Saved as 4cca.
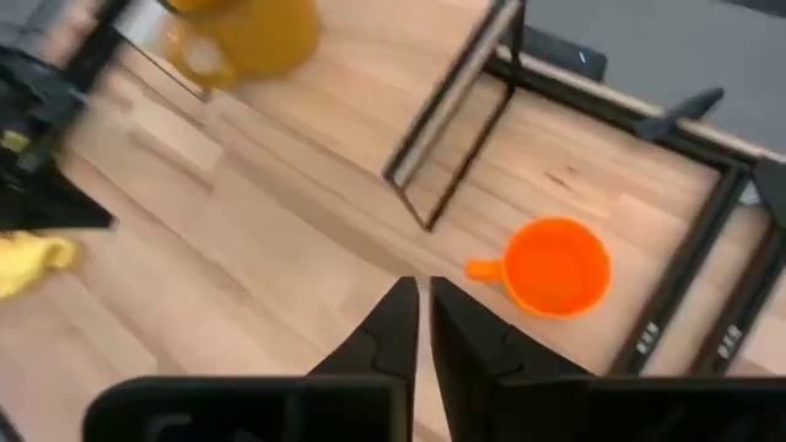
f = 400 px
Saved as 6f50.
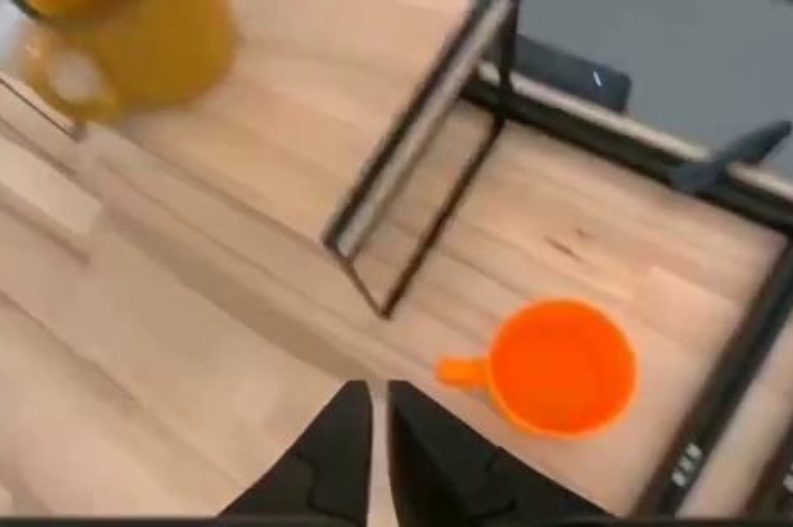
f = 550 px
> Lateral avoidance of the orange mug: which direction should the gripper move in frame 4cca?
left
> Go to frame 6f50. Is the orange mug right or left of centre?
right
